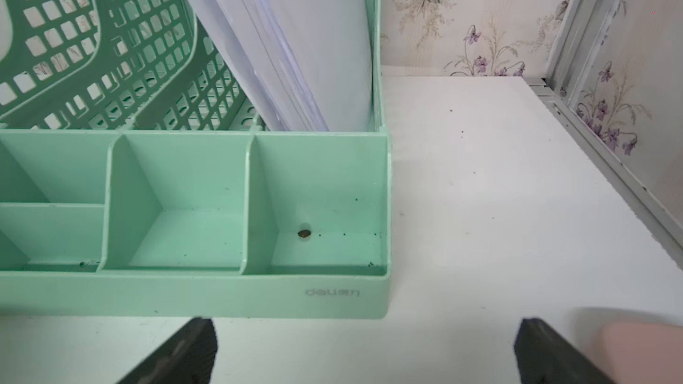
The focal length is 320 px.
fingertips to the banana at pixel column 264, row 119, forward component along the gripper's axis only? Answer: No banana in this image
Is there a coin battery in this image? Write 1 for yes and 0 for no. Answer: 0
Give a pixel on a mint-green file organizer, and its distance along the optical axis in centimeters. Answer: column 149, row 294, 18.0 centimetres
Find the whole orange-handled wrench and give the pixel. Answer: Can't see any whole orange-handled wrench
